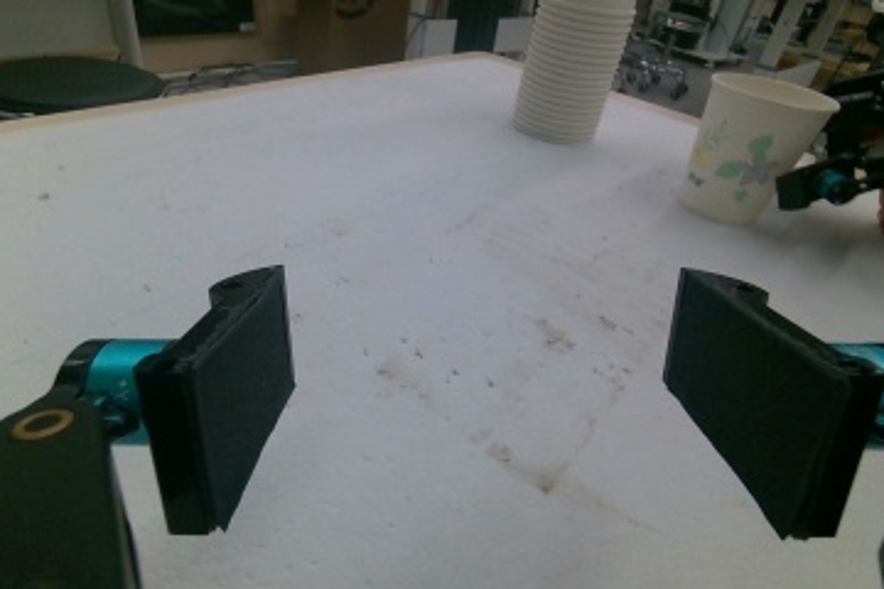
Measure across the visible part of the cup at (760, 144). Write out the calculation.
Actual size ≈ 9.1 cm
Edges: (738, 221), (779, 82)
Size in pixels = √((779 - 738)² + (221 - 82)²) = 145 px
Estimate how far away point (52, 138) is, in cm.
32.2
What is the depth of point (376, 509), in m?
0.156
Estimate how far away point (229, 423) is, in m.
0.073
